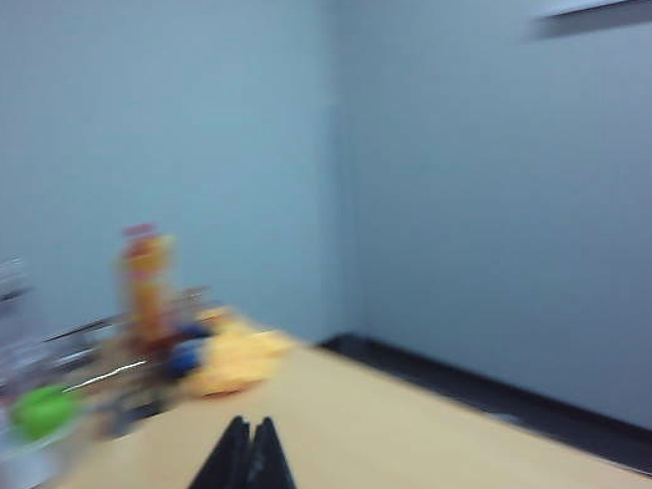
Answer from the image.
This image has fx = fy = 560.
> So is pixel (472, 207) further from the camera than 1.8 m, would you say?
Yep
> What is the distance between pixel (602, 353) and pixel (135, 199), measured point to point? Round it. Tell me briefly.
Roughly 1.7 m in a straight line.
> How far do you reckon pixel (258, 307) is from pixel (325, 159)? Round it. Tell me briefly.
Close to 0.8 m.
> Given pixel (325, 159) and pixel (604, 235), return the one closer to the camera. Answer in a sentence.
It looks like pixel (604, 235) is nearer.
